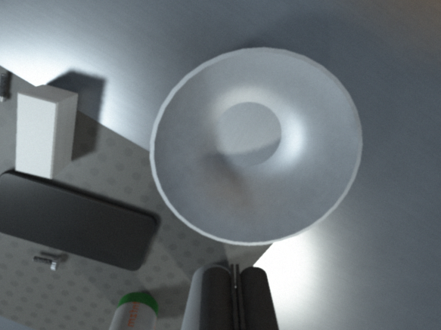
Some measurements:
Please tell me the depth of the block near x=44, y=130 as seen from the camera.
A: 11.2 centimetres
B: 2.4 centimetres
C: 24.1 centimetres
D: 5.2 centimetres
-> C
Let me check the distance from the bowl near x=256, y=146 to the spot at x=379, y=9.
A: 24.6 centimetres
B: 9.0 centimetres
C: 5.4 centimetres
D: 14.9 centimetres
-> D
How far does the spot at x=136, y=127 lie from the point of view of this shot?
A: 8.5 centimetres
B: 28.3 centimetres
C: 51.6 centimetres
D: 15.5 centimetres
-> B
What's the depth of the bowl near x=256, y=146 in this frame?
A: 40.8 centimetres
B: 28.7 centimetres
-> B
